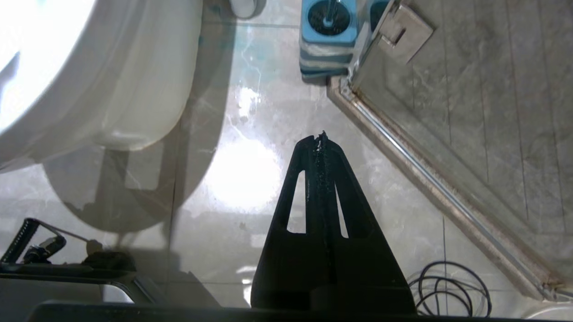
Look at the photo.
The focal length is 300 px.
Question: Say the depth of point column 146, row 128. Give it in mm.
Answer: 569 mm.

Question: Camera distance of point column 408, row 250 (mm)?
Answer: 596 mm.

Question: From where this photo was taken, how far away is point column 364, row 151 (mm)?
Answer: 636 mm.

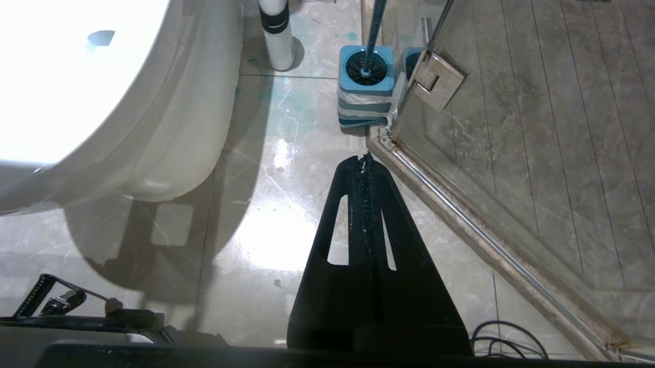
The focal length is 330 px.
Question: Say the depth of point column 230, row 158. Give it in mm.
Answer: 713 mm.

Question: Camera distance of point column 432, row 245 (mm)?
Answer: 648 mm.

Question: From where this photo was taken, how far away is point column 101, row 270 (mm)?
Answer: 643 mm.

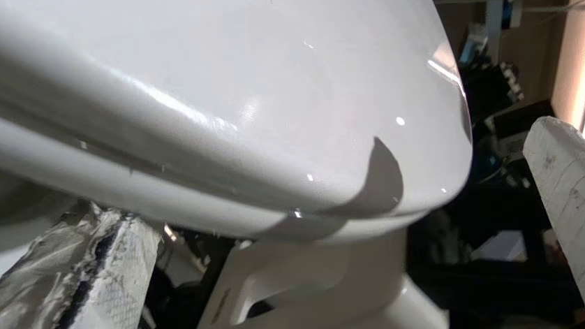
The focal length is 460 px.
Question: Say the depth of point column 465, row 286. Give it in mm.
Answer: 286 mm.

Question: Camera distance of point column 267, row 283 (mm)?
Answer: 435 mm.

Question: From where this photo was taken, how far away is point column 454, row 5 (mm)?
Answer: 1145 mm.

